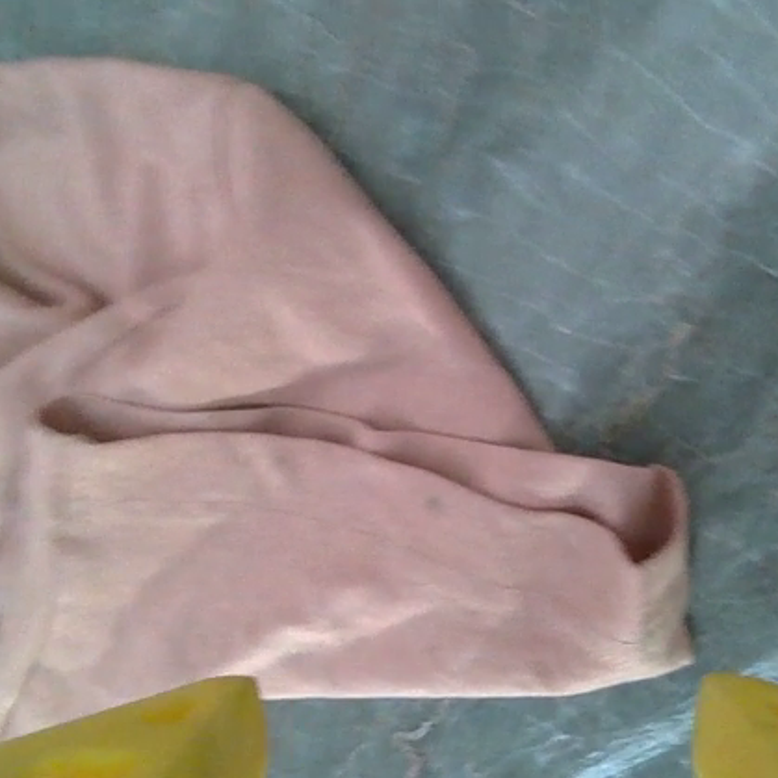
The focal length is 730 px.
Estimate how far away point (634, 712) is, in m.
0.17
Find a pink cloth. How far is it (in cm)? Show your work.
Location: (197, 435)
Endpoints: (211, 76), (286, 696)
Size in the image = √((286 - 211)² + (696 - 76)²) = 625 px
Physical size ≈ 15.5 cm
Depth = focal length · physical size / size in the image = 730 · 15.5 / 625 = 18.1 cm
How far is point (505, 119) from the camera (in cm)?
14.4
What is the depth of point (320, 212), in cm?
16.3
